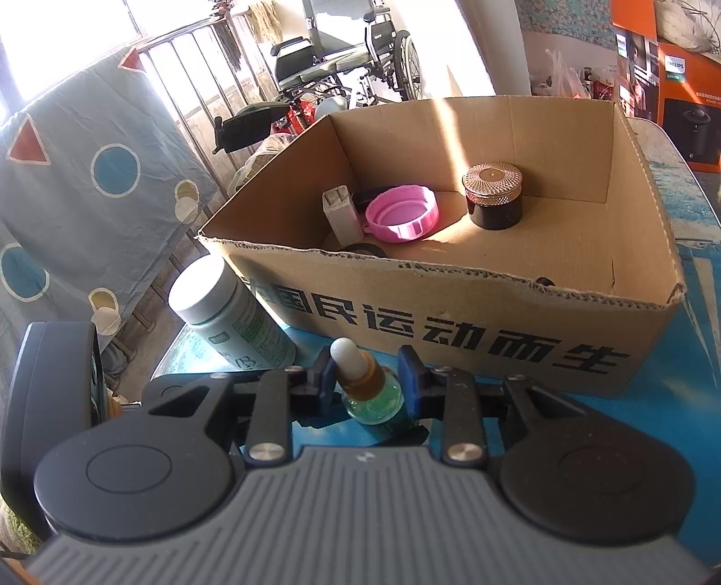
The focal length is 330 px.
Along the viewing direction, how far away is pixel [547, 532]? approx. 3.4 cm
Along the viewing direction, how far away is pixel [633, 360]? approx. 13.0 cm
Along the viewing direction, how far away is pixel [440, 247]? approx. 32.2 cm
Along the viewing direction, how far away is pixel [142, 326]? approx. 121.3 cm
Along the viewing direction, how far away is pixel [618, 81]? approx. 108.3 cm
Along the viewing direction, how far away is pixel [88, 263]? approx. 95.1 cm
